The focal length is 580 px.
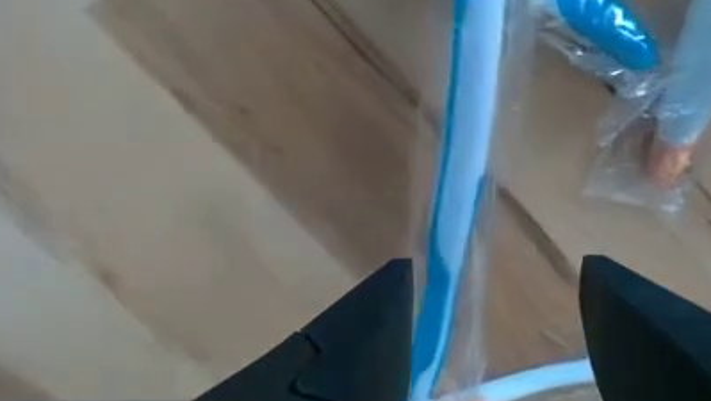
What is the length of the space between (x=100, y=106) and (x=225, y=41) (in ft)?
0.107

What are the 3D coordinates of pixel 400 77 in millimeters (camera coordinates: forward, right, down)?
(121, 10, -26)

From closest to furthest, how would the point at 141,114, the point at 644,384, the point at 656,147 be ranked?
the point at 644,384
the point at 656,147
the point at 141,114

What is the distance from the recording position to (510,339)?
0.466ft

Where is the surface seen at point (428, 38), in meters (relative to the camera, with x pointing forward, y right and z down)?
(0.116, 0.015, -0.033)

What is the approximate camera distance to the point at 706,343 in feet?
0.214

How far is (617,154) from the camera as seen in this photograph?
118 millimetres

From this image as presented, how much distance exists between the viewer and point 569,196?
12.4cm

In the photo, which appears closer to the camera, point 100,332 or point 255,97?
point 255,97

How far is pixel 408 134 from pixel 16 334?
117 millimetres

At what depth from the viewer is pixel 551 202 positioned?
0.413 feet

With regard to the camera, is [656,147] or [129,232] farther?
[129,232]

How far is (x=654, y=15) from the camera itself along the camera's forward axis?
105 mm

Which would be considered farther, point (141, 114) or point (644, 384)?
point (141, 114)

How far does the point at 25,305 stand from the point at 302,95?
0.307ft

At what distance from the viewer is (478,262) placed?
134mm

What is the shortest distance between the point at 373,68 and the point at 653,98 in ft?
0.190

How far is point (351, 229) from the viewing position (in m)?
0.138

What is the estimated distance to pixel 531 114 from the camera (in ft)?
0.387

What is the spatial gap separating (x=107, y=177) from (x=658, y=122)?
12.3 cm

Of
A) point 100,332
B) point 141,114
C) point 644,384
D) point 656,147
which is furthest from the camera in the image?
point 100,332

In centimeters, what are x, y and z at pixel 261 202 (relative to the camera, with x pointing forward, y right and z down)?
(14.0, -2.1, 0.0)

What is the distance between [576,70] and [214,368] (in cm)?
11.9
